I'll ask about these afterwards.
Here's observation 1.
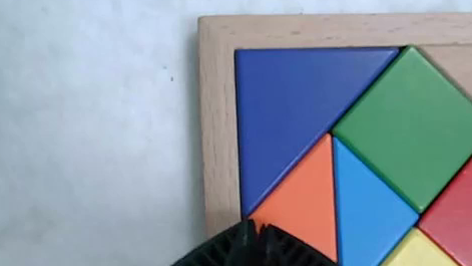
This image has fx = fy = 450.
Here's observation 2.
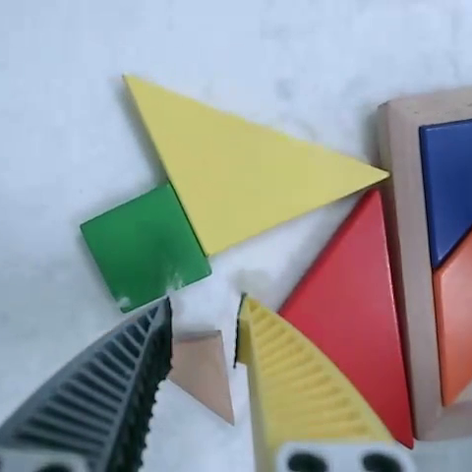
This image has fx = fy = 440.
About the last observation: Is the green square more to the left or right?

left

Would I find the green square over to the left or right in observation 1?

right

